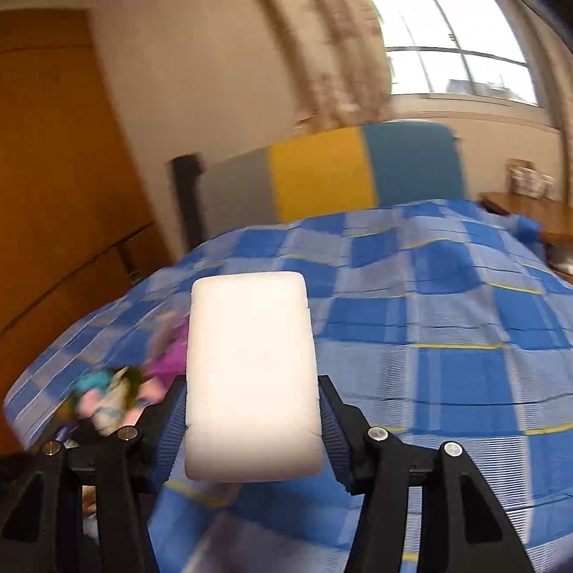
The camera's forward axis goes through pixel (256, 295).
### What is the position of the cream gauze roll expressed in the camera frame? Axes: x right, y down, z forward. Answer in centimetres.
(0.1, 4.4, 9.9)

